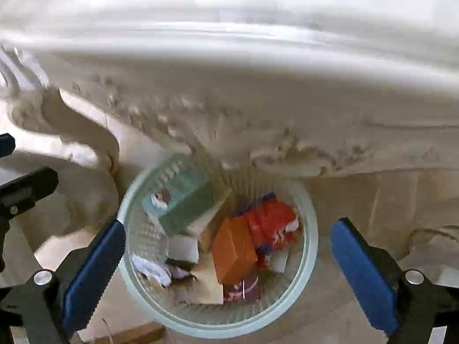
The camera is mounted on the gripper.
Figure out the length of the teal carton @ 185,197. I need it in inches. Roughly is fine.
close to 4 in
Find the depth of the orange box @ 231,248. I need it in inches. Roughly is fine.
Maybe 13 in.
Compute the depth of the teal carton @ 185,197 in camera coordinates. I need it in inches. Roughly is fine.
Looks like 14 in.
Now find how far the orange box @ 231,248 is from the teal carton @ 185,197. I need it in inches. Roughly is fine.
Best guess: 4 in.
